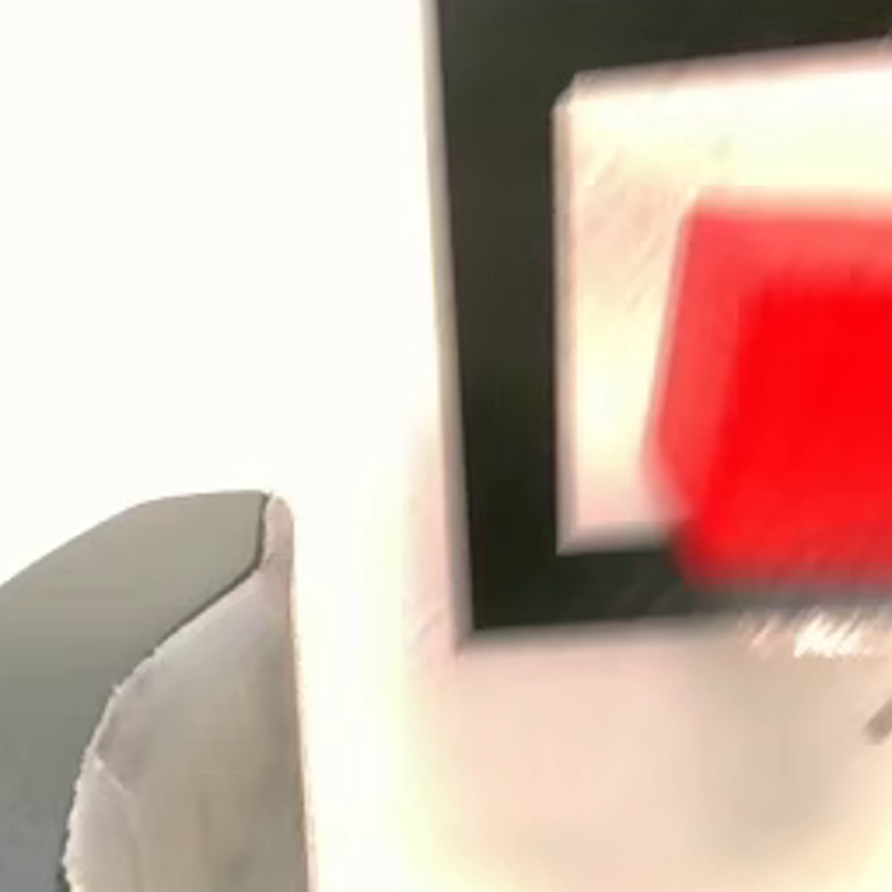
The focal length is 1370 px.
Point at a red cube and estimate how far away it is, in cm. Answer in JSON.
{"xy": [869, 372], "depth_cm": 16.6}
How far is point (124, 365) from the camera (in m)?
0.213
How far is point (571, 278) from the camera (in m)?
0.202
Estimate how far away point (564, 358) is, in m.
0.209
